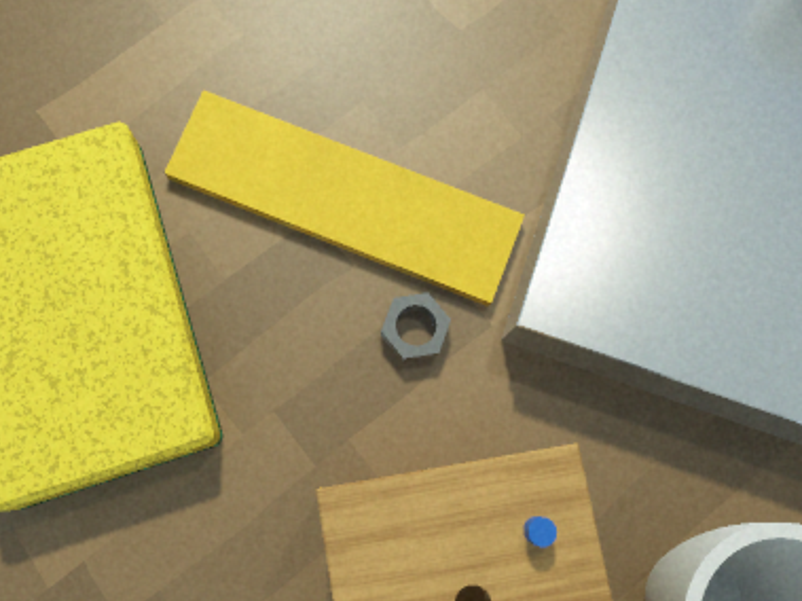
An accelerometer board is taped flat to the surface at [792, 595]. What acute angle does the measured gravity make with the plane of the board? 9 degrees
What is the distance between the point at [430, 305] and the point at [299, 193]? 5.6 centimetres
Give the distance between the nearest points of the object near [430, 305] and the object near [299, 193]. 0.5 centimetres
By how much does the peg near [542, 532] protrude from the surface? 0.8 centimetres
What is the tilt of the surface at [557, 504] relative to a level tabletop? 0 degrees
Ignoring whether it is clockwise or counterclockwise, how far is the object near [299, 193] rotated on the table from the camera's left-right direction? 22 degrees
